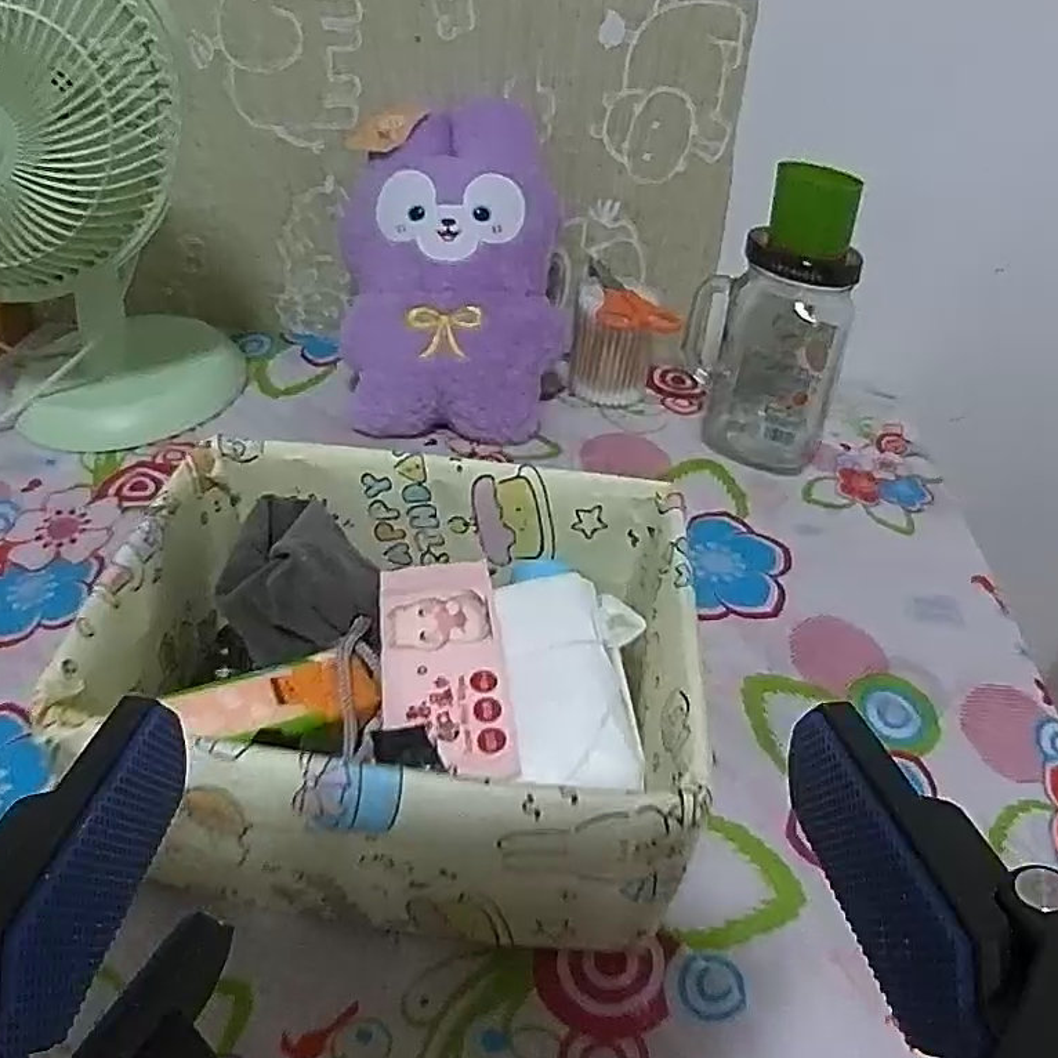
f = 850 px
Scrolling through this picture from its lower end, which of the purple plush or the pink pack do you come across first?
Answer: the pink pack
If a portrait-mode effect kept the foreground crisp and blurred the background, which of the pink pack or the purple plush would end up blurrier?
Answer: the purple plush
